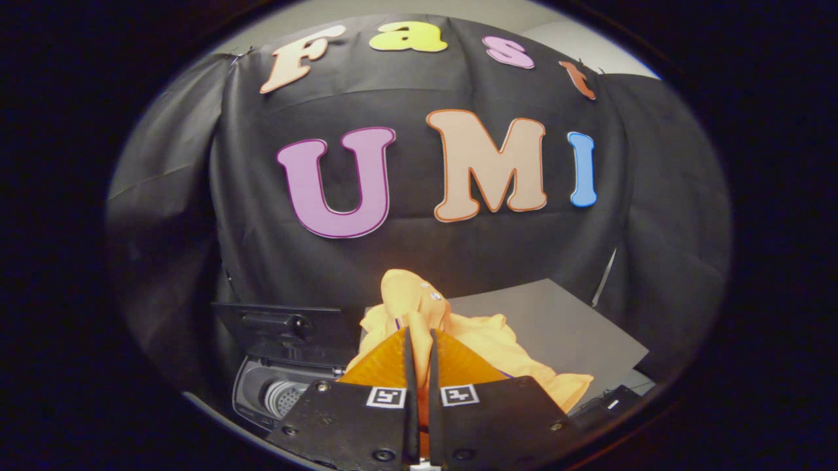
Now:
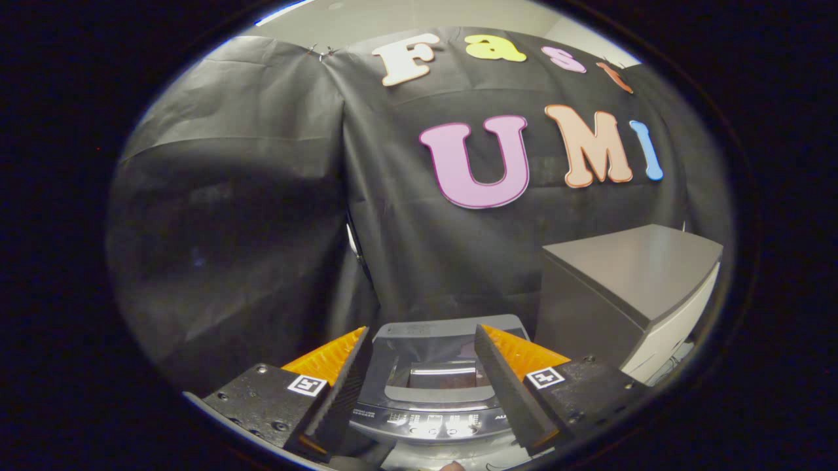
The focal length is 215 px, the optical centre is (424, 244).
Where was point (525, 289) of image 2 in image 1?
hidden
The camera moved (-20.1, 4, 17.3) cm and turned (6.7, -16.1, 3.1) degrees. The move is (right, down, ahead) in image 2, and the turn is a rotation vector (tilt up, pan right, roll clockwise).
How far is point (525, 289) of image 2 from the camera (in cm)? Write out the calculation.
Match in image 1: hidden, so can't triangulate
Depth ≈ 52.9 cm
